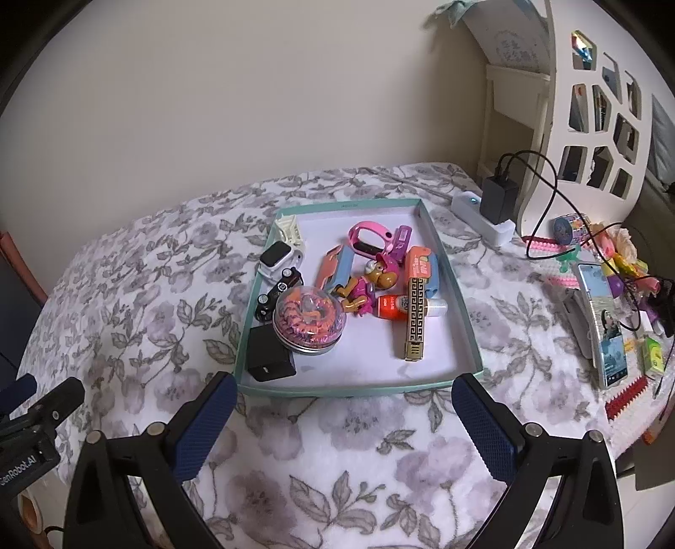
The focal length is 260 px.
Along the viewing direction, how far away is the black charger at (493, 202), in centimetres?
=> The depth is 31.2 cm.
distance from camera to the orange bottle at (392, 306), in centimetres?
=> It's roughly 26.7 cm from the lens.
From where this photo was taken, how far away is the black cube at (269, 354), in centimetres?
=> Approximately 23.4 cm.
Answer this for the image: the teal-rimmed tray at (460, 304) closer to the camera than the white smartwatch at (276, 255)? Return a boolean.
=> true
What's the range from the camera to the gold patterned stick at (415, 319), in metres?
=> I'd say 0.241 m.
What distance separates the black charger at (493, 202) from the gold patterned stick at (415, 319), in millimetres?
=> Looks like 228 mm.
